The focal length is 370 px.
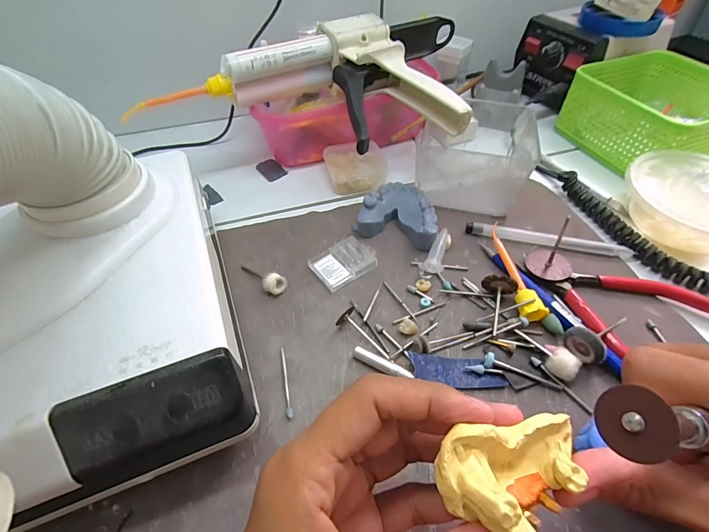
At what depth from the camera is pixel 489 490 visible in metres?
0.114

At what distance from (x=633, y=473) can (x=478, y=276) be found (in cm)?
16.5

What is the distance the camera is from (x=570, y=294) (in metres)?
0.262

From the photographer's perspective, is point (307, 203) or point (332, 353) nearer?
point (332, 353)

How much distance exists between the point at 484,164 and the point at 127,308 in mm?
257

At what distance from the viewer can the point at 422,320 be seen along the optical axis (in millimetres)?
256

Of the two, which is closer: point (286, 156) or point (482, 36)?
point (286, 156)

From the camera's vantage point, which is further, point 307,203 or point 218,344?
point 307,203

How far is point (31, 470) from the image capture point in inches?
5.78

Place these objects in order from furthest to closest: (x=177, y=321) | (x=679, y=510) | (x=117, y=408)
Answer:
(x=177, y=321)
(x=117, y=408)
(x=679, y=510)

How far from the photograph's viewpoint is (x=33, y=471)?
14.7cm

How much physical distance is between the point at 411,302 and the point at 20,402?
21.6cm

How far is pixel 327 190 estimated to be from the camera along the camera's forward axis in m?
0.353

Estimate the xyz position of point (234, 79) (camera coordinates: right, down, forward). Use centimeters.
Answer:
(-9.9, -15.4, 30.1)

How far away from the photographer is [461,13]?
55.0 centimetres

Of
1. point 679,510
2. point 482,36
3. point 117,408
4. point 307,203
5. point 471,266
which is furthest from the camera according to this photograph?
point 482,36

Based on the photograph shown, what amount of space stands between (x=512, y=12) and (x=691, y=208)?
399 millimetres

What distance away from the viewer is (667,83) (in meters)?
0.418

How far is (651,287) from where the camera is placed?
265mm

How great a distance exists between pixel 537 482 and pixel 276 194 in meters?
0.298

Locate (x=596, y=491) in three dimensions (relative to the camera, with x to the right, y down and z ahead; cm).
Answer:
(8.5, 7.9, 12.9)

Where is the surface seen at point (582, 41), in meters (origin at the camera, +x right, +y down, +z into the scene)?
(0.239, -0.235, 0.384)

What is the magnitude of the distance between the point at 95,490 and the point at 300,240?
0.203 meters
